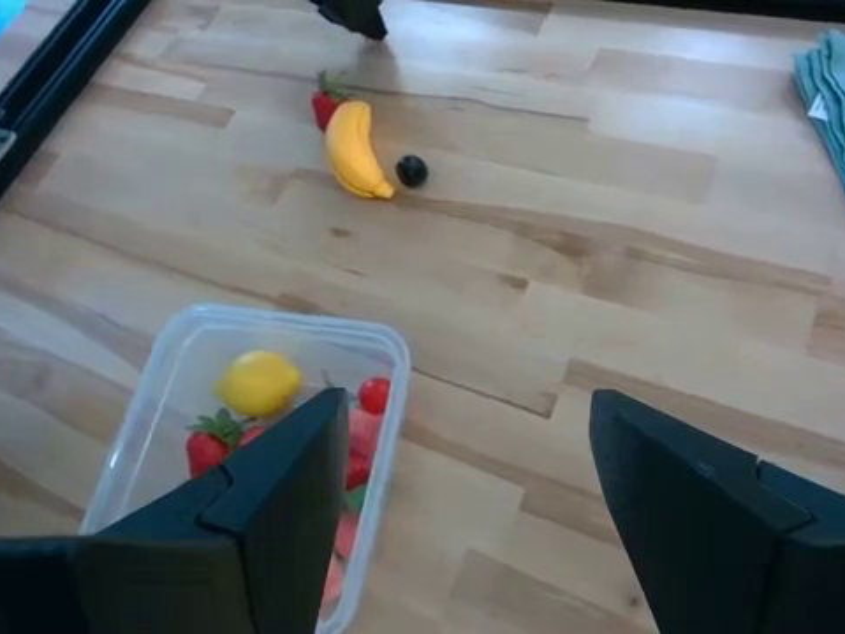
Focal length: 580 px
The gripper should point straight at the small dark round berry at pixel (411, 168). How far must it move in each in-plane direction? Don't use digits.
Three centimetres to the left / one centimetre up.
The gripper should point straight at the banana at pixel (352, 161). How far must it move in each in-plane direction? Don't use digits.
Seven centimetres to the left / one centimetre up.
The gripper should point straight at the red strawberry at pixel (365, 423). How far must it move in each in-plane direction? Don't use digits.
Five centimetres to the left / thirteen centimetres down.
